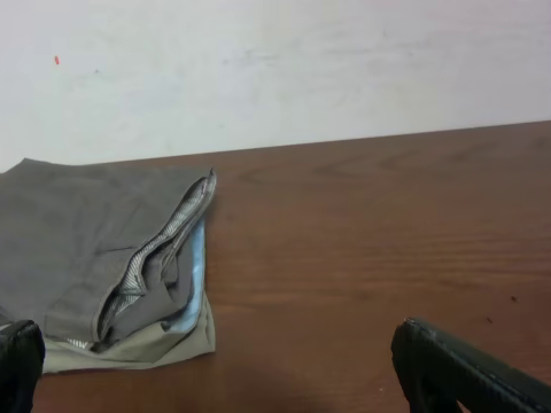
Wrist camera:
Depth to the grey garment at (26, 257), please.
About 304 millimetres
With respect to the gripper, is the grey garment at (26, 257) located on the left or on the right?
Left
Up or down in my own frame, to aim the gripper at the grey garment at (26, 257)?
Down
